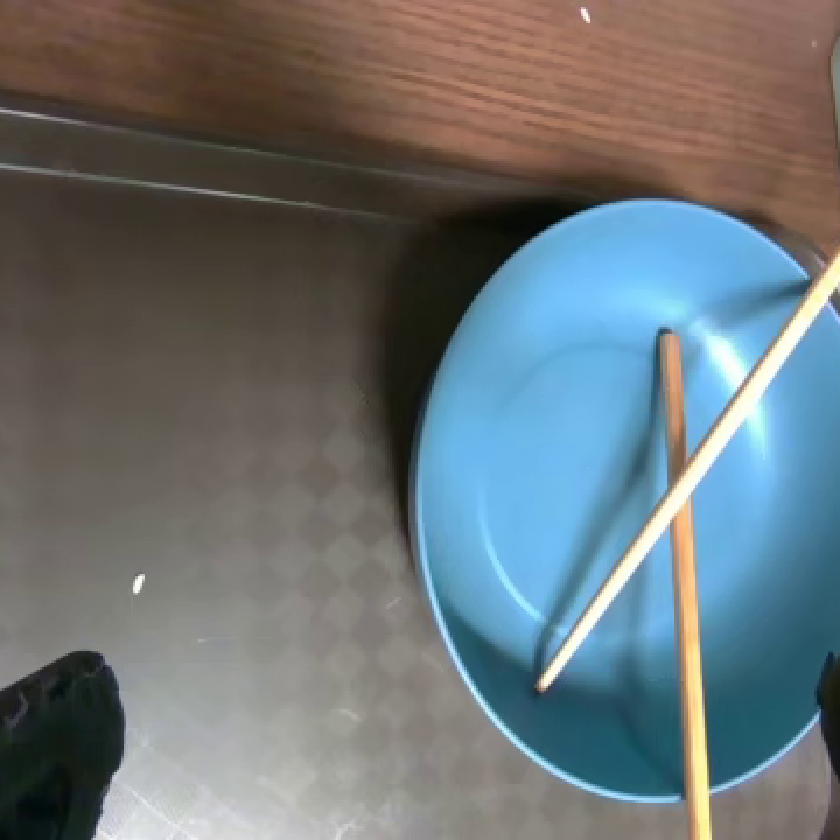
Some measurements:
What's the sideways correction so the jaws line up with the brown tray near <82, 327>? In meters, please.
Left: 0.115 m
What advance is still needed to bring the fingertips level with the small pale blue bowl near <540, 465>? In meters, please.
Roughly 0.180 m
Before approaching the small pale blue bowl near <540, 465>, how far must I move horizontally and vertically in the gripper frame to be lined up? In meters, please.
Right: 0.028 m; down: 0.069 m
